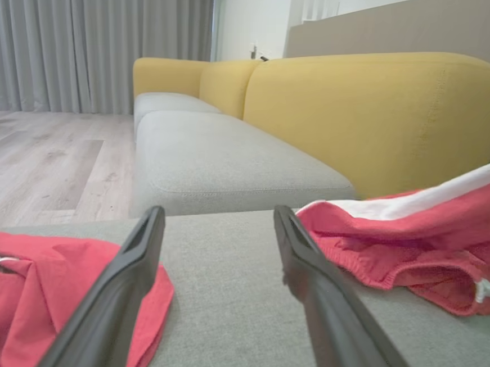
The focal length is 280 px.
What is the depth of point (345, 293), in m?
0.069
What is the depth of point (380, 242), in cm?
28.0
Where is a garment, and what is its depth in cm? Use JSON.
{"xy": [461, 240], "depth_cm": 25.2}
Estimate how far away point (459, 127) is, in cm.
62.4
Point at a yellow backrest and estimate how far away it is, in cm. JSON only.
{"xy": [395, 116], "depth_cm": 67.6}
